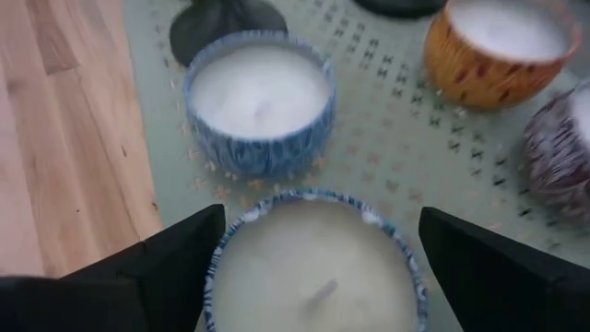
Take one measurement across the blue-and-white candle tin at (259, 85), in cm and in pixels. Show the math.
Actual size: about 6.5 cm
Edges: (259, 30), (259, 177)
Apparent size = 177 - 30 = 147 px
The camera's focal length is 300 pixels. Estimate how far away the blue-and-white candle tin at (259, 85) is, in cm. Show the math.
Distance from the camera = focal length * actual size / apparent size = 300 * 6.5 / 147 = 13.3 cm
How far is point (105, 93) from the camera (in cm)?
35.6
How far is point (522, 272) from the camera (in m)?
0.064
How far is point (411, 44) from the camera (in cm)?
18.2
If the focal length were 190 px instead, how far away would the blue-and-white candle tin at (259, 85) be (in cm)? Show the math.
Distance from the camera = focal length * actual size / apparent size = 190 * 6.5 / 147 = 8.4 cm
